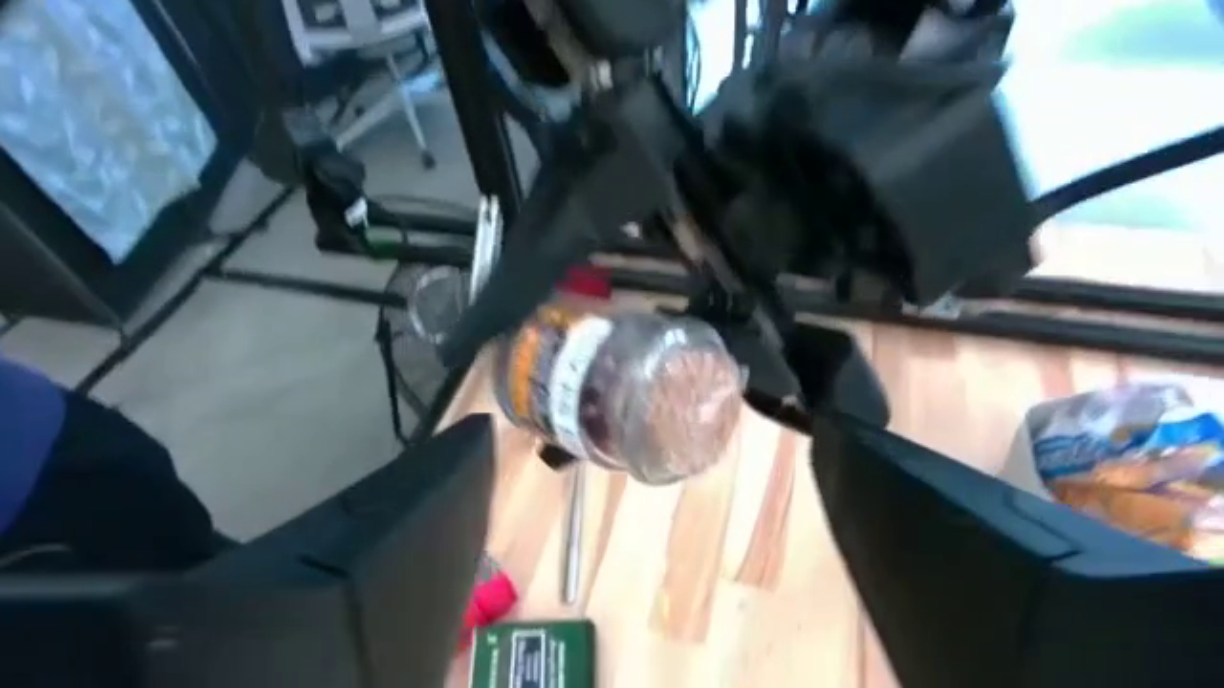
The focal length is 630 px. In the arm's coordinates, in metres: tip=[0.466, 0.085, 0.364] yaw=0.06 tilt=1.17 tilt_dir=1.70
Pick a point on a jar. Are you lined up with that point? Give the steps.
Jar: pixel (622, 390)
Going straight down, the gripper lands: below the image
Gap right in the image ≈ -0.010 m
Gap up in the image ≈ 0.026 m
Image right, in the arm's axes = (cos(yaw), sin(yaw)) = (cos(0.06), sin(0.06)) = (0.998, 0.060)
Image up, in the arm's axes = (-sin(yaw), cos(yaw)) = (-0.060, 0.998)
Move = gap right × image right + gap up × image up = -0.010 × (0.998, 0.060) + 0.026 × (-0.060, 0.998) = (-0.012, 0.025) m
Goal = tip + move = (0.466, 0.085) + (-0.012, 0.025) = (0.454, 0.110) m
Length of the move = √((-0.012)² + 0.025²) = 0.028 m
Lined up (within 0.02 m)? 0.028 ≥ 0.02, so no
